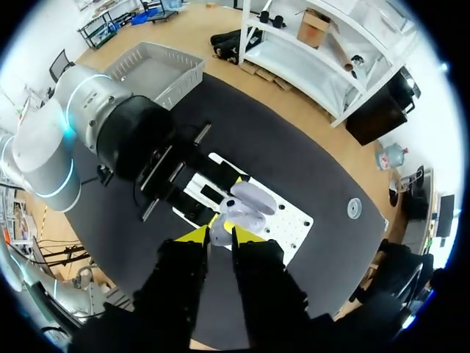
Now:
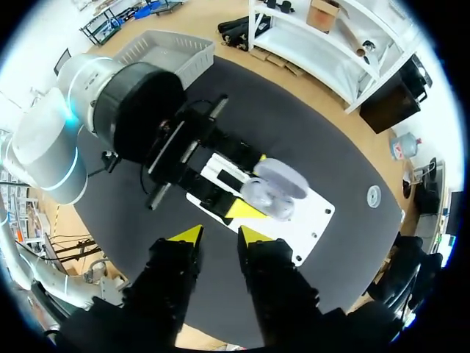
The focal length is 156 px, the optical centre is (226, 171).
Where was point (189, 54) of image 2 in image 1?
[180, 71]
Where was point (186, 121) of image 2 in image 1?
[173, 146]
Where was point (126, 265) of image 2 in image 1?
[116, 273]
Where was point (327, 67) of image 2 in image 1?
[315, 81]
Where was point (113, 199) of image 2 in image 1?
[104, 208]
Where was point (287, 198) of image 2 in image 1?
[259, 214]
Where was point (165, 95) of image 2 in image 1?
[158, 130]
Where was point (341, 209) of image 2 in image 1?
[320, 221]
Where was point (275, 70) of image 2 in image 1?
[262, 84]
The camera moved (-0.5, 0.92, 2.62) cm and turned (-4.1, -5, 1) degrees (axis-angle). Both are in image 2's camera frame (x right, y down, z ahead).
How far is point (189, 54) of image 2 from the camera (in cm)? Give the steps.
Match in image 1: (180, 71)
Lens distortion: too large to triangulate
Estimated depth ≈ 37.5 cm
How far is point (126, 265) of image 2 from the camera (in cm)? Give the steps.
Match in image 1: (116, 273)
Lens distortion: too large to triangulate
Estimated depth ≈ 29.6 cm
